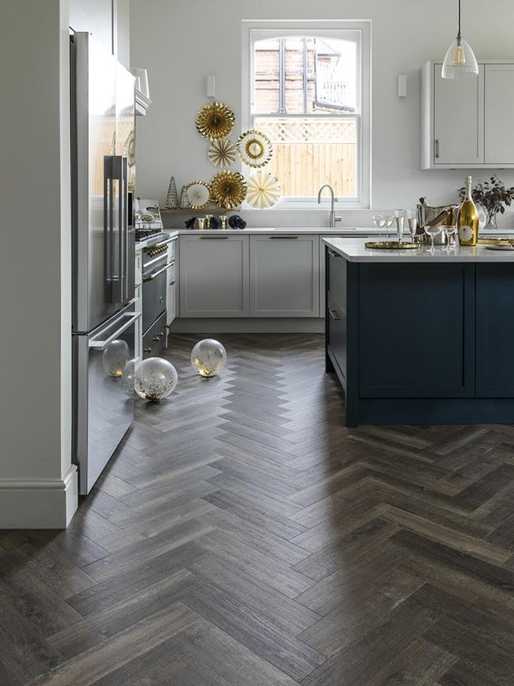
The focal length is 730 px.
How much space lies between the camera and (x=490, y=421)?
11.6 feet

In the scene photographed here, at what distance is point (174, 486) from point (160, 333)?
247cm

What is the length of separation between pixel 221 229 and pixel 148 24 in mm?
1996

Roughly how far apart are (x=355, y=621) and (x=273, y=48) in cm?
602

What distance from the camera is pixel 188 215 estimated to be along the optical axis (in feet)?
22.6

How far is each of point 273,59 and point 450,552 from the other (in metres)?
5.64

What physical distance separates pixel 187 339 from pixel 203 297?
0.47 m

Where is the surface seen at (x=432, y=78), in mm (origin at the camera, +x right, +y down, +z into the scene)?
(1521, -2296, 6299)

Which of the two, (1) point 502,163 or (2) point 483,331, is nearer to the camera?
(2) point 483,331

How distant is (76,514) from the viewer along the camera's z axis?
8.20ft

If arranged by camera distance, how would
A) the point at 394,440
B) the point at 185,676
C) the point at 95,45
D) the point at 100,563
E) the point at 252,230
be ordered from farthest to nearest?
1. the point at 252,230
2. the point at 394,440
3. the point at 95,45
4. the point at 100,563
5. the point at 185,676

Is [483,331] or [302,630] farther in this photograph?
[483,331]

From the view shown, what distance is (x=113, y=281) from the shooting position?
2.84 metres

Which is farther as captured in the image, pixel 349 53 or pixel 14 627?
pixel 349 53

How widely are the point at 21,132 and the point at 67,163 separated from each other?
17cm

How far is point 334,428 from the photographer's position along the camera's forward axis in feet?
11.6

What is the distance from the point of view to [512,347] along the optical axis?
3.45m

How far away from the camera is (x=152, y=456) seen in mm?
3125

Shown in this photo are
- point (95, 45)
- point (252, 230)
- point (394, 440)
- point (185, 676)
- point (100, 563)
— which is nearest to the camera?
point (185, 676)

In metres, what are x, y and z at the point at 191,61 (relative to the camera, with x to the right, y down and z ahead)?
(-0.60, -2.58, 6.66)

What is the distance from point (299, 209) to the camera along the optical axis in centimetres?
687

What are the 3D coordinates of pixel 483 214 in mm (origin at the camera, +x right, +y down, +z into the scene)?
(1360, -772, 4349)

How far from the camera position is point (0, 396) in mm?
2374
